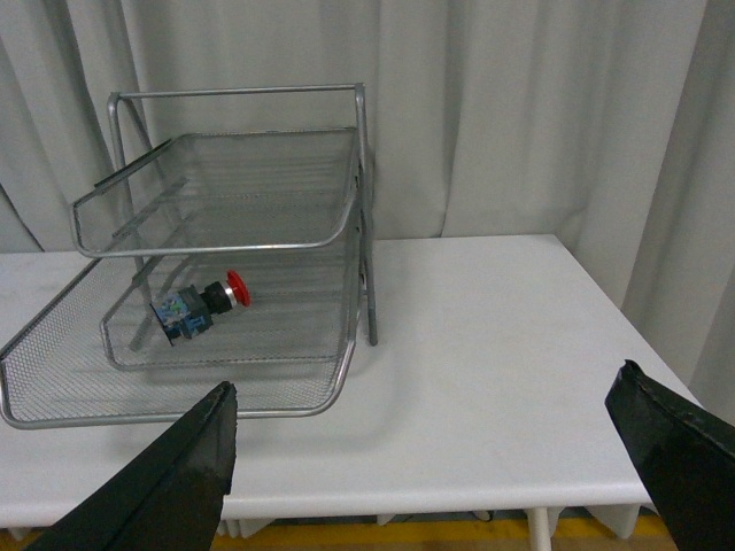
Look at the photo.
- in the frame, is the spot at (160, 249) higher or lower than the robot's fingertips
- Higher.
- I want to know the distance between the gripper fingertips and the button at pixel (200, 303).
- 33.3 cm.
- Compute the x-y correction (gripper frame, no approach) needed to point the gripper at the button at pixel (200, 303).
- Left: 15.4 cm, down: 14.6 cm.
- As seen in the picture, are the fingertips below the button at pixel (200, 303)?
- Yes.
